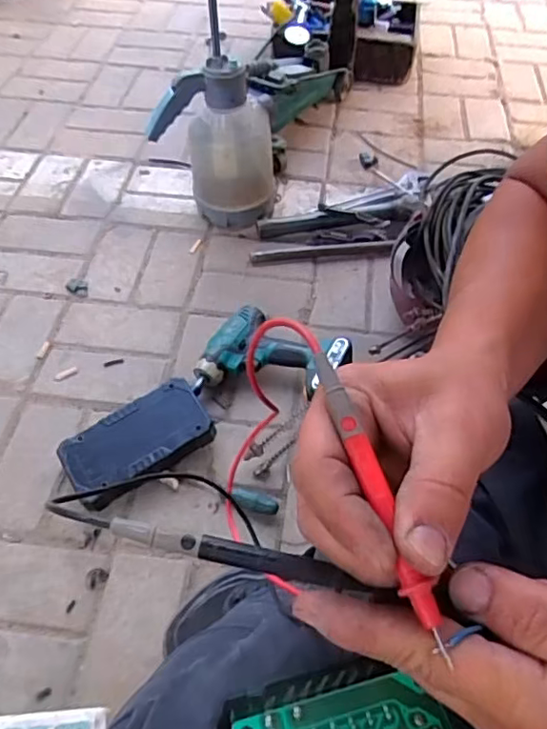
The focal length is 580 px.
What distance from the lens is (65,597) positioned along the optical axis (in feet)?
2.255

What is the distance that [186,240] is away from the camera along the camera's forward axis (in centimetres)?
105.6

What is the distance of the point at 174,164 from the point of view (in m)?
1.194

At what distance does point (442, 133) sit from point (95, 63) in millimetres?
847

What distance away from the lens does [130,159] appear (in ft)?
3.912

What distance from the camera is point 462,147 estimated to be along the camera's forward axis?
127.9 centimetres

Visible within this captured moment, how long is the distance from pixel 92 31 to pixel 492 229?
59.53 inches

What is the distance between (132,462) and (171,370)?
18.2 cm

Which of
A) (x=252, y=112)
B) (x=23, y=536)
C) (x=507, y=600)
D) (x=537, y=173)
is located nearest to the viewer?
(x=507, y=600)

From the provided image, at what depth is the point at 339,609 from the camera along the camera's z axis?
7.69 inches

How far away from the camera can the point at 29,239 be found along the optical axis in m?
1.049

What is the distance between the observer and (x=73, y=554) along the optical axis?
0.720 m

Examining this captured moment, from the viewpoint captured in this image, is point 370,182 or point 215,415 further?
point 370,182

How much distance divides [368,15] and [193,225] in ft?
2.510

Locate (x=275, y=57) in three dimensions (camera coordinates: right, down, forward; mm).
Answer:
(5, -663, 1248)

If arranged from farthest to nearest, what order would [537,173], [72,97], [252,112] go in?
1. [72,97]
2. [252,112]
3. [537,173]

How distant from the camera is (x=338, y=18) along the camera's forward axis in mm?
1284

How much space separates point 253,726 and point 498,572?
0.373ft

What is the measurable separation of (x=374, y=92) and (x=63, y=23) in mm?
856

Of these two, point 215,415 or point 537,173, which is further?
point 215,415

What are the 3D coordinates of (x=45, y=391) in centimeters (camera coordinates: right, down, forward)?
(-33.6, 3.9, 85.4)

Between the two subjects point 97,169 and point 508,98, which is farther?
point 508,98

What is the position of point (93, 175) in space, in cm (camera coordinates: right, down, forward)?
(-36.1, -38.0, 116.3)
